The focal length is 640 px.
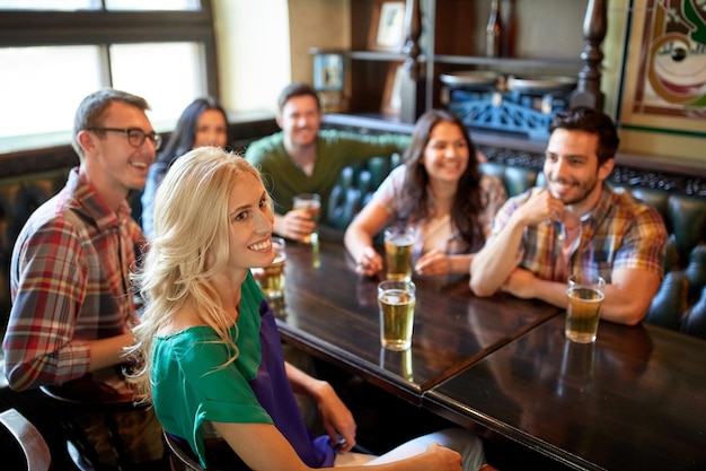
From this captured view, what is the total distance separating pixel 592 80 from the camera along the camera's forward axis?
2498 millimetres

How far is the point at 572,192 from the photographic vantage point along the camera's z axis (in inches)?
76.5

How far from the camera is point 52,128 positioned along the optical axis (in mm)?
3385

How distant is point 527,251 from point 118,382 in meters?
1.30

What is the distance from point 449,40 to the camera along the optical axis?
3.27 meters

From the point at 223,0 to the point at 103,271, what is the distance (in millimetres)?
2504

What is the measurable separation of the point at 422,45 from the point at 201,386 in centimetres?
266

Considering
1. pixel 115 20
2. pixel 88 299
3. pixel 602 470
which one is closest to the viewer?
pixel 602 470

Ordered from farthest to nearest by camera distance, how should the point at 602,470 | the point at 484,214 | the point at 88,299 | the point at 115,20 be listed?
1. the point at 115,20
2. the point at 484,214
3. the point at 88,299
4. the point at 602,470

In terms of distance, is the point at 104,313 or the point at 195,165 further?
the point at 104,313

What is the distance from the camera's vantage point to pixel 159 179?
8.93ft

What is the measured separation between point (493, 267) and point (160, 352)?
3.47 feet

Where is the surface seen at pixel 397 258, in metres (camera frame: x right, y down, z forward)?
(0.14, 0.07, 2.07)

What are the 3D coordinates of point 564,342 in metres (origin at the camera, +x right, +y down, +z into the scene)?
(0.55, 0.28, 1.66)

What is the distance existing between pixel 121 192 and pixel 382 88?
237 cm

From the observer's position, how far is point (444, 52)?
128 inches

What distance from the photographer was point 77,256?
1.67 metres

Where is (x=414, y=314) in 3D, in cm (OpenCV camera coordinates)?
(18, 23, 184)

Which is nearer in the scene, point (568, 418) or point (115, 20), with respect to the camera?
point (568, 418)

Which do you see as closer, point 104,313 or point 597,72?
point 104,313

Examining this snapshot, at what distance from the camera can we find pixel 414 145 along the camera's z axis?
2.49m

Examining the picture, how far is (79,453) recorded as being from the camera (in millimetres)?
1688

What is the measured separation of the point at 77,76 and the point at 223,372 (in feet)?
8.95
